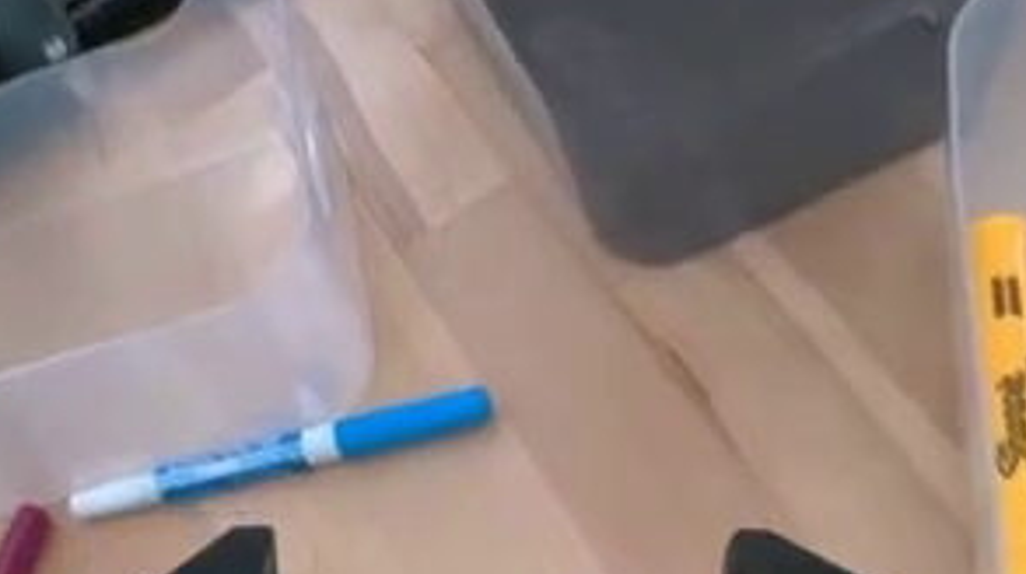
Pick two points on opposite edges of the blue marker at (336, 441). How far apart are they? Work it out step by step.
Real span ≈ 13.8 cm
Endpoints: (70, 508), (492, 403)
Span in the image = sqrt((492 - 70)^2 + (508 - 403)^2) = 435 px
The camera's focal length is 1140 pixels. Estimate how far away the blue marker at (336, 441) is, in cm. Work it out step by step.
Distance from the camera = focal length * real span / span in the image = 1140 * 13.8 / 435 = 36.2 cm
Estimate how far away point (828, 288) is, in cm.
32.7
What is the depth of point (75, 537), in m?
0.363
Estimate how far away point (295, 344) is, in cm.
31.1
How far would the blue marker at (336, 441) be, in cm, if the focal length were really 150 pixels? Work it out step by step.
Distance from the camera = focal length * real span / span in the image = 150 * 13.8 / 435 = 4.8 cm
